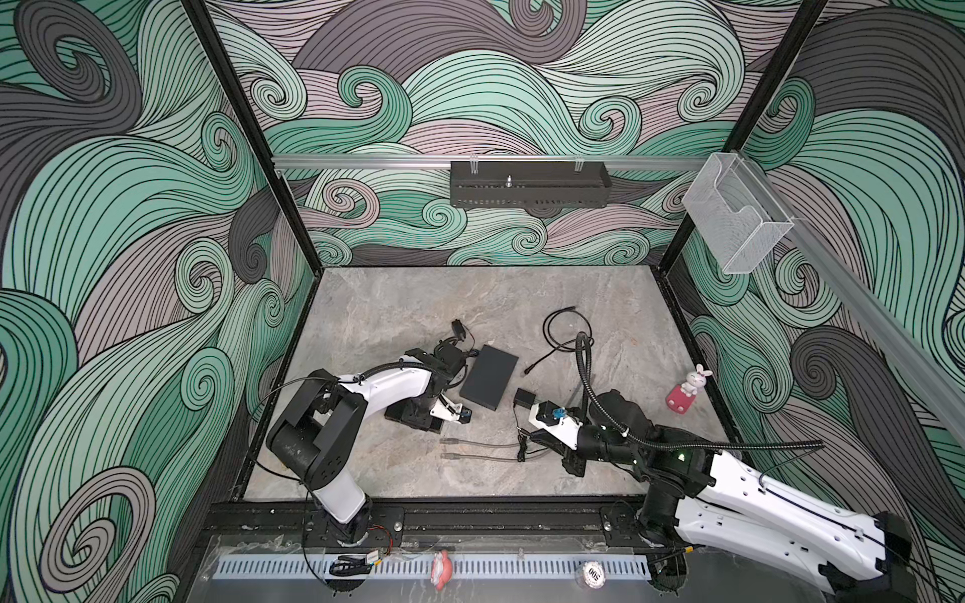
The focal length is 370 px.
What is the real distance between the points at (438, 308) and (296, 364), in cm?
42.5
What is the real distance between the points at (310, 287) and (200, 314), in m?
0.501
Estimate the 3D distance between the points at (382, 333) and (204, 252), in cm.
47.4
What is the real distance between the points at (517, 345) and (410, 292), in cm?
38.8
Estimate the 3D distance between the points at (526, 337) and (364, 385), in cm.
62.6
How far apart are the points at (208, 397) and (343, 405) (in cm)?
51.1
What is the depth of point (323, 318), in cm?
110.4
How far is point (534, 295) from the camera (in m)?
1.172
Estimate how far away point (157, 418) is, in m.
0.650
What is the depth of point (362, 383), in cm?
52.1
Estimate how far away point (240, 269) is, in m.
0.886
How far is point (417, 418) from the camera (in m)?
0.794
